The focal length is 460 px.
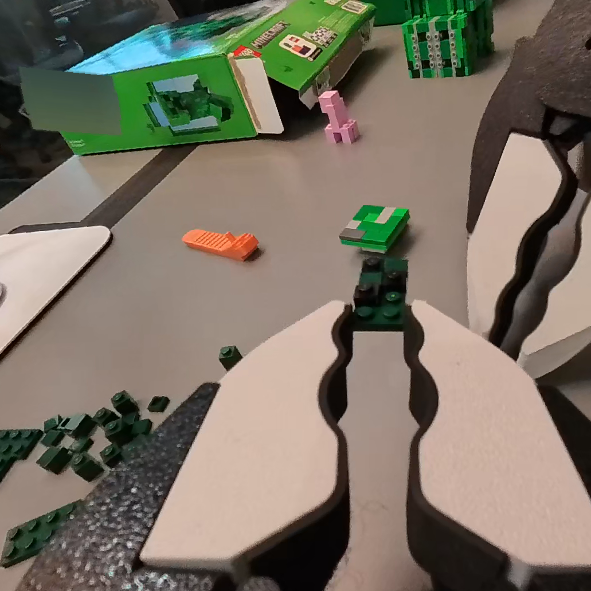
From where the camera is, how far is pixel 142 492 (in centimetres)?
7.5

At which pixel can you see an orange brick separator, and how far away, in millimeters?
(222, 244), 337 millimeters

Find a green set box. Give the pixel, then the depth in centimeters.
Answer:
[193, 76], 47.5 centimeters

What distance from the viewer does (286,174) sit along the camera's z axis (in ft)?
1.340

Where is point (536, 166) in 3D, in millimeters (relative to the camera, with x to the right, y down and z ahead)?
(91, -47, 163)

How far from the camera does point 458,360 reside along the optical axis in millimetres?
96

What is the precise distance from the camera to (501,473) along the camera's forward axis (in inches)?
2.69

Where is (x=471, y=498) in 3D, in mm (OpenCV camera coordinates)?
(28, 32, 65)

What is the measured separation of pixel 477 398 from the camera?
8.5cm

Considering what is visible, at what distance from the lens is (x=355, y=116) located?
1.498ft

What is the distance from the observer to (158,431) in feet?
0.285

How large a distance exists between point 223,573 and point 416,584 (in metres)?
0.107

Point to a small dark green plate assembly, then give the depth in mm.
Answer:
(383,296), 147 mm

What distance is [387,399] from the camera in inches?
7.79
